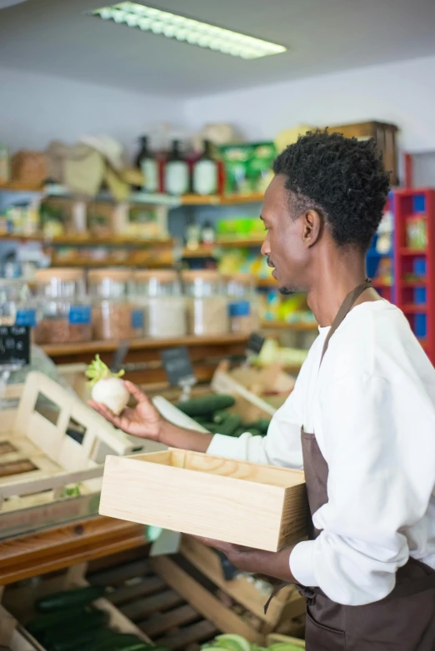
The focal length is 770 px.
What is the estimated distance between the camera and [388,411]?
135 centimetres

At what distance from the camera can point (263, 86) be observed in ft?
27.0

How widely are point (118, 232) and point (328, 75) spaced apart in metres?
2.60

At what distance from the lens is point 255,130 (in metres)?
8.39

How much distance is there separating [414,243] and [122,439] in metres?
4.49

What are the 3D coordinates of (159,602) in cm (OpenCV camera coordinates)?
(-22, 104, 291)

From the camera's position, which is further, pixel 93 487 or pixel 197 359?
pixel 197 359

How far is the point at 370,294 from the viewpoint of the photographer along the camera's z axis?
59.4 inches

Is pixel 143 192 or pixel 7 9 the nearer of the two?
pixel 7 9

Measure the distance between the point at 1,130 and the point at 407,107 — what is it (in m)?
3.75

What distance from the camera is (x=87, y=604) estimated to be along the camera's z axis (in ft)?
8.80

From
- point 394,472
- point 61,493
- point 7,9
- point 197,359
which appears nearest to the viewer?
point 394,472

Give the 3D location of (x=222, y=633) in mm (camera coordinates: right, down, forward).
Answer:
(17, 1129, 2836)

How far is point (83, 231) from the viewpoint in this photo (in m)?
7.01

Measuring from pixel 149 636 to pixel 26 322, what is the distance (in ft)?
4.05

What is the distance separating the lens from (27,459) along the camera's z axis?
2.41m

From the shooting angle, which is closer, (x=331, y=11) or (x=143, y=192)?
(x=331, y=11)

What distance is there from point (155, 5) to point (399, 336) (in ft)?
14.8

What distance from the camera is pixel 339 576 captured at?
1.33 m

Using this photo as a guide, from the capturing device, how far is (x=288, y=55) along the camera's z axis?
22.4 feet

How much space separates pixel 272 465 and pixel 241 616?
50.4 inches

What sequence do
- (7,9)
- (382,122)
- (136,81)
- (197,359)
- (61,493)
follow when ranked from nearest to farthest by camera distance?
(61,493)
(197,359)
(7,9)
(382,122)
(136,81)

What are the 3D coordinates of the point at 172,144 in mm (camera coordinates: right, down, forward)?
(-452, -1838, 7840)
